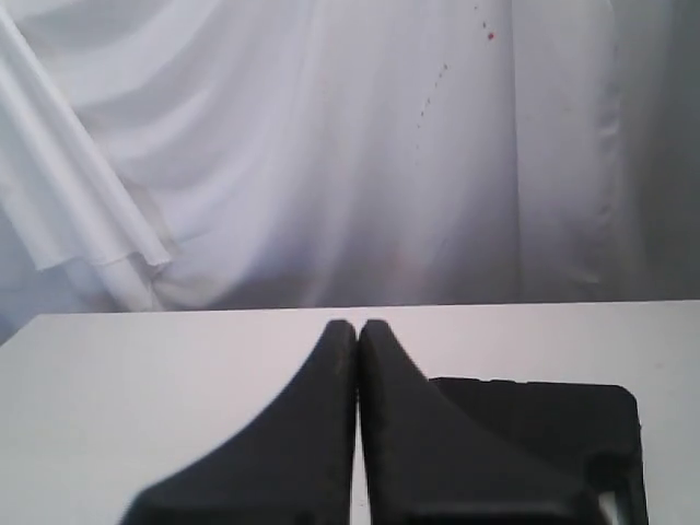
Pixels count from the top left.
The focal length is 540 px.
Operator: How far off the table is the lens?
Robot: The camera is 498mm above the table.
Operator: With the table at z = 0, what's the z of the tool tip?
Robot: The fingertips are 412mm off the table.
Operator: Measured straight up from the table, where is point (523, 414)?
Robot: Measured up from the table, point (523, 414) is at 51mm.
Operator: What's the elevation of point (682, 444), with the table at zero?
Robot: Point (682, 444) is 0mm above the table.
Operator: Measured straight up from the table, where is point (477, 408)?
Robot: Measured up from the table, point (477, 408) is at 50mm.
